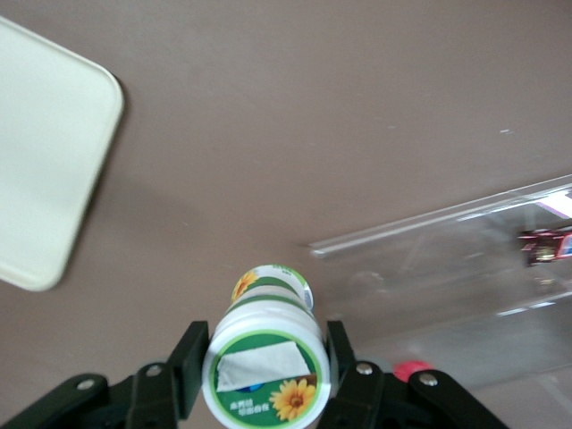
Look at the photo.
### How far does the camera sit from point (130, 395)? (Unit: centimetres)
roughly 9.5 centimetres

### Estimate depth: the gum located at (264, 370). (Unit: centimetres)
roughly 13.9 centimetres

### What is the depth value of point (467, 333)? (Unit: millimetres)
roughly 414 millimetres

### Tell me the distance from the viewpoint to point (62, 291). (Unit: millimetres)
roughly 406 millimetres

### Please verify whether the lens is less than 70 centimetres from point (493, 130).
yes

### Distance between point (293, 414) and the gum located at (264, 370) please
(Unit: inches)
roughly 0.9 inches

